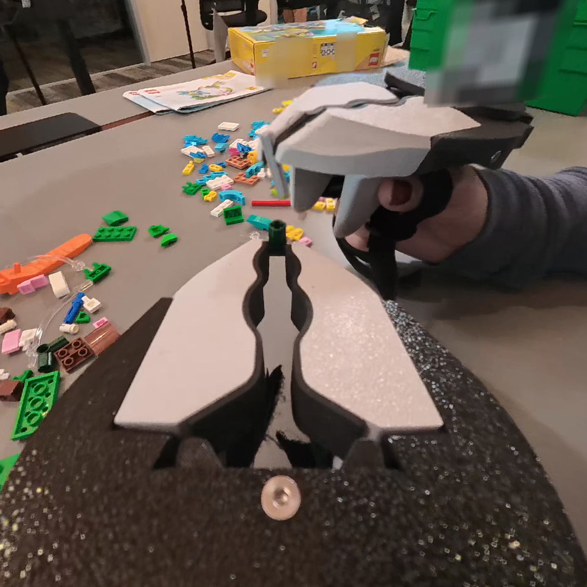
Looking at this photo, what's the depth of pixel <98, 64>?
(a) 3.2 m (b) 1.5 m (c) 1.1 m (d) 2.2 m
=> a
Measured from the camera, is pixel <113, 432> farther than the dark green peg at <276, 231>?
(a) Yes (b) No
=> b
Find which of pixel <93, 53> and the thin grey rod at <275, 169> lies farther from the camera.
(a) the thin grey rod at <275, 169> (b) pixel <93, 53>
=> b
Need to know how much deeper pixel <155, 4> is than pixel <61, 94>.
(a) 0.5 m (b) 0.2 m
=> a
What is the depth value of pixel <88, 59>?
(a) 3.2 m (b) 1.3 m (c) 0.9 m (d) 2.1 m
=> a
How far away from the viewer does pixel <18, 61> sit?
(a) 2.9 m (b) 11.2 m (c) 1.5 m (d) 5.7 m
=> a
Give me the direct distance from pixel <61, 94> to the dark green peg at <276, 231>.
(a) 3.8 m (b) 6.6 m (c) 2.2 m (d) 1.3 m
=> a
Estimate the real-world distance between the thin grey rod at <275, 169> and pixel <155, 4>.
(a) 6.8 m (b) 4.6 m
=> b
